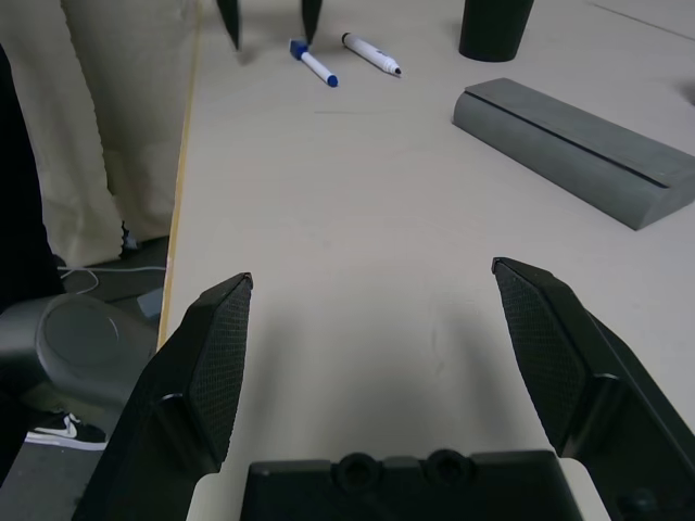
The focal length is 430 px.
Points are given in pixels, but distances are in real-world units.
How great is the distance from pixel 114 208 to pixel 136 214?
0.085 m

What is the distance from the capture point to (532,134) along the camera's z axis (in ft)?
0.915

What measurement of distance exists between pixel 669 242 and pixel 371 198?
0.541ft

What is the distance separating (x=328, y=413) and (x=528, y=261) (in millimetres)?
130

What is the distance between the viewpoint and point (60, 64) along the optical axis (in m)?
0.958

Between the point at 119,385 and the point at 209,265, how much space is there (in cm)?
17.6

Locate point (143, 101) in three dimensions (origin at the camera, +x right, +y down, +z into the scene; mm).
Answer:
(-521, -414, 1103)

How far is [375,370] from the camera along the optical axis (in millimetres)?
163

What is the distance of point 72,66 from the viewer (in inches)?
38.52

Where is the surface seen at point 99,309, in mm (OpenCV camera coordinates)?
(-207, 43, 358)

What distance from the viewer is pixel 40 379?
0.304m

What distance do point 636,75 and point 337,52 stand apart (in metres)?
0.309

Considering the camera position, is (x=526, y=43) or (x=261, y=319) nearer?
(x=261, y=319)

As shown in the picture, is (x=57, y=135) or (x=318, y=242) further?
(x=57, y=135)

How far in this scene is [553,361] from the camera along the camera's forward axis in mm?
91

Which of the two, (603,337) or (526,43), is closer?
(603,337)

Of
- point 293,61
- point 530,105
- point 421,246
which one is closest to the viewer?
point 421,246

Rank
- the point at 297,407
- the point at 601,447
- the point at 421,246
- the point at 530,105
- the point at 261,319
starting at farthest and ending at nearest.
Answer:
the point at 530,105
the point at 421,246
the point at 261,319
the point at 297,407
the point at 601,447

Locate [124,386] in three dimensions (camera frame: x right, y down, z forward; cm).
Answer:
(-16.5, 9.6, 31.7)

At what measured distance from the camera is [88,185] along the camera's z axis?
1132 millimetres

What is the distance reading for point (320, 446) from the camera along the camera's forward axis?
140 millimetres

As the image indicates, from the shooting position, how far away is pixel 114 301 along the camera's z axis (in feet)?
3.828

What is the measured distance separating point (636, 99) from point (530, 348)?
15.35 inches
